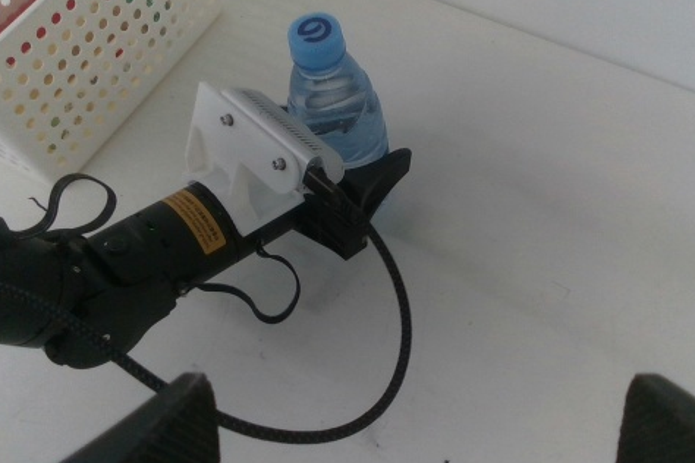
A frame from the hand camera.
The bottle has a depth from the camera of 40.9 cm.
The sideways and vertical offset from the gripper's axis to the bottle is 3.3 cm to the left and 1.7 cm up.
